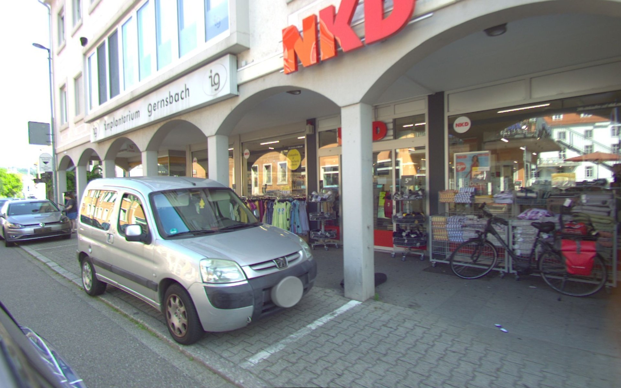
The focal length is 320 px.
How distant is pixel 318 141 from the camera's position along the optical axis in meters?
8.42

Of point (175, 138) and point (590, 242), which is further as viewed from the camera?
point (175, 138)

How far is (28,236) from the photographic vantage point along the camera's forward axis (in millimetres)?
10244

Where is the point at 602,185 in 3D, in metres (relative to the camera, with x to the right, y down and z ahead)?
(5.21, -0.13, 5.66)

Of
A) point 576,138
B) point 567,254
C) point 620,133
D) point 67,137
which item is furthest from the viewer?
point 67,137

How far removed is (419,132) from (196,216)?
516cm

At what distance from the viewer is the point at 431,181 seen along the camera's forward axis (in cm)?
650

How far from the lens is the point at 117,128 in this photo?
913 centimetres

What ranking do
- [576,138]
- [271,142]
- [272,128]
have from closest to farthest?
[272,128]
[271,142]
[576,138]

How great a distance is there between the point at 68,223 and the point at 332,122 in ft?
32.1

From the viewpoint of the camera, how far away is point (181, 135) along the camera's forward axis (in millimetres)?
10559

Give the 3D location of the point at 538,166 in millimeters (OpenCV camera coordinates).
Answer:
(3882, -438, 5387)

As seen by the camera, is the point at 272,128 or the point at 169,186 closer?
the point at 169,186

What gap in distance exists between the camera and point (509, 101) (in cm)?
557

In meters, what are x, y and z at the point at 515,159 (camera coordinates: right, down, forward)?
(3.60, -0.56, 5.53)

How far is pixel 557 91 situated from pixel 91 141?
13.0 metres

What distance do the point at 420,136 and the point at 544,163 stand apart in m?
2.14

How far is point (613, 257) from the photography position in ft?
12.5

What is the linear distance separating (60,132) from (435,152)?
51.4 feet

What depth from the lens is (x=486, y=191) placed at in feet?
19.2

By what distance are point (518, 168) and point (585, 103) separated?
1.76 m

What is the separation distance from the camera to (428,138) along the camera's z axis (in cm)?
650
